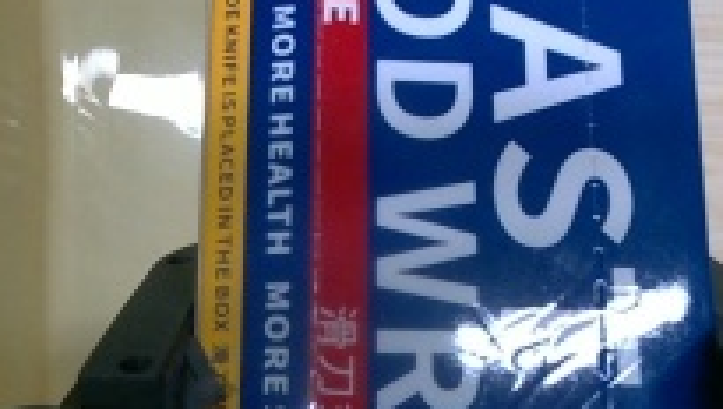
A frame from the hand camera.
Which is more close to camera, the point at (5, 368) or the point at (111, 220)? Tell me briefly.
Closer: the point at (5, 368)
Is the point at (238, 181) nearer to the point the photo was taken from than the point at (156, 1)?
yes
In this photo, does the point at (178, 146) lie less than 50 cm from the point the shot was taken from?
yes
How far is the point at (372, 26) from where the picture was taken, in cm? Round it. Tell me briefly.
Approximately 9 cm.
Tell me the distance from the viewpoint to the point at (319, 111). In cm, please. Round it. Tell me briefly.
Estimated at 9 cm.
Could you work out the distance between the point at (238, 181) and the point at (372, 26), in cm? Round it. Tell me briefly.
2 cm
